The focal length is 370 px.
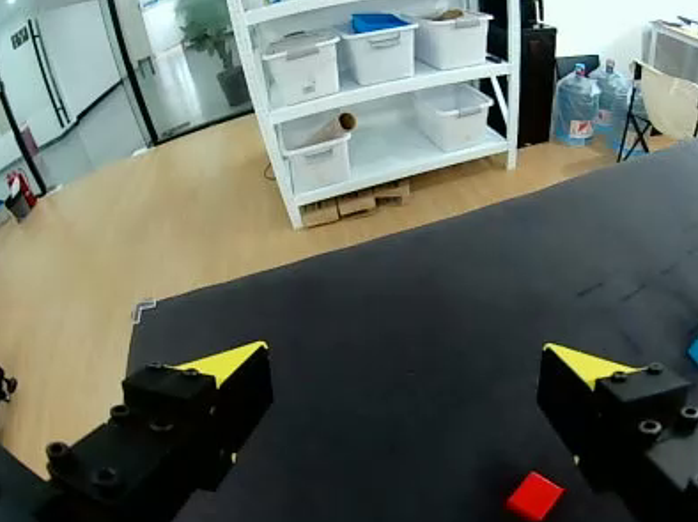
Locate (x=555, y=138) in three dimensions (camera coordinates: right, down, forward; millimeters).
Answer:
(1199, -699, 1853)

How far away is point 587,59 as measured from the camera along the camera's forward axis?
1763 mm

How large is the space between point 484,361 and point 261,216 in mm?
1628

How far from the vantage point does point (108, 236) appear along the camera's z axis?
6.445 ft

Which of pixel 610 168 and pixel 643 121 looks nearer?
pixel 610 168

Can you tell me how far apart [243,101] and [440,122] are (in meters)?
1.911

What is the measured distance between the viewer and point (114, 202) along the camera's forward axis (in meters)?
2.253

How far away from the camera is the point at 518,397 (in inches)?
11.39

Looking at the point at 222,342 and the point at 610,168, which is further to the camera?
the point at 610,168

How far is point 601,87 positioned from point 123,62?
340.1cm

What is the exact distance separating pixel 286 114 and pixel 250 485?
1318 mm

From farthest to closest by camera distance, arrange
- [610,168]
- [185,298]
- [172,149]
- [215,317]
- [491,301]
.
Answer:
[172,149], [610,168], [185,298], [215,317], [491,301]

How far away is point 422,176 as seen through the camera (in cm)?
182.3

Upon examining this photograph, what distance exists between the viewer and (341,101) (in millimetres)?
1347

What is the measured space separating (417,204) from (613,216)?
1280 mm

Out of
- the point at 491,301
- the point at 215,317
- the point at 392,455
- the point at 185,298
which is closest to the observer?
the point at 392,455

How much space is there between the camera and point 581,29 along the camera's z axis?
1687 mm

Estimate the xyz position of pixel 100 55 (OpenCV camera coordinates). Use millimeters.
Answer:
(-2210, -1602, 2291)

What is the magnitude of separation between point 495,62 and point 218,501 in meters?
1.708

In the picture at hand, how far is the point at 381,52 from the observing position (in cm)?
126.1

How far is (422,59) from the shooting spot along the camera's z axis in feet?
4.761

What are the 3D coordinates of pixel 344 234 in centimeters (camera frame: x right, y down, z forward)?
(-2.0, -11.5, 162.0)

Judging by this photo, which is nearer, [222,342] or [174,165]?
[222,342]
